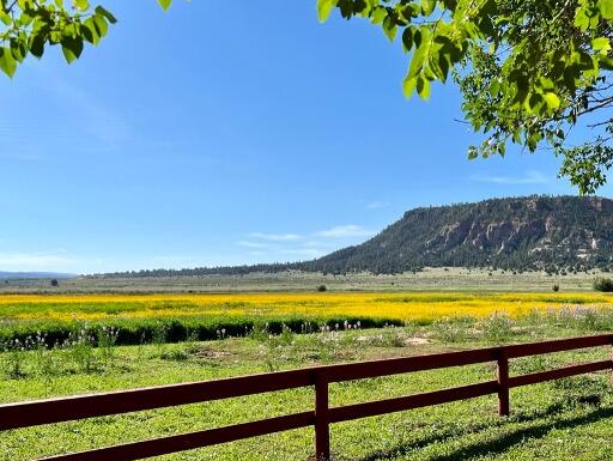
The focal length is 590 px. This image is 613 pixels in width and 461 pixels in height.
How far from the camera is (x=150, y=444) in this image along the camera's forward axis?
20.8 ft

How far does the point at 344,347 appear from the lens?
21.8 meters

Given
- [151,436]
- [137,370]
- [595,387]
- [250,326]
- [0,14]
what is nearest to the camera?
[0,14]

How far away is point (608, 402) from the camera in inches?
436

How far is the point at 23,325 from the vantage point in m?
27.6

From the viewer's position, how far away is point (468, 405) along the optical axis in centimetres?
1130

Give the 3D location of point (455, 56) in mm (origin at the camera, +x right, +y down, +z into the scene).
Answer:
(865, -1009, 3433)

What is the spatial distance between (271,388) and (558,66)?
5.01 m

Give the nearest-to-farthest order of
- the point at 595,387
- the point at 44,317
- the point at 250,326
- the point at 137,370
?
the point at 595,387 < the point at 137,370 < the point at 250,326 < the point at 44,317

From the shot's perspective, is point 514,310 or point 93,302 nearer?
point 514,310

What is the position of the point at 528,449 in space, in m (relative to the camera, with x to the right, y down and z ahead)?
(3.00, 2.96, 8.12)

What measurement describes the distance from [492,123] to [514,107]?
5.18 m

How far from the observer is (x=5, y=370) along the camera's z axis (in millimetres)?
16189

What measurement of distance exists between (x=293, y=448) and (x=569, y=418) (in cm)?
468

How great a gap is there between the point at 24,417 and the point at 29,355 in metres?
15.8

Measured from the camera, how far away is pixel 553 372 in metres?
11.3

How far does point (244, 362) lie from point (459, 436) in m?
10.9

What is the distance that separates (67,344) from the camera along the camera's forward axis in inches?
863

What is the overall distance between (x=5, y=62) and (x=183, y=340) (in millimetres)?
24879

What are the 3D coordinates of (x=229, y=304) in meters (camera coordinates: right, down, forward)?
(-6.69, 6.42, 50.93)

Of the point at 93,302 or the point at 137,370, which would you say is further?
the point at 93,302

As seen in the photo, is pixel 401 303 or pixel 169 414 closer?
pixel 169 414

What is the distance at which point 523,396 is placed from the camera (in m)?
11.9
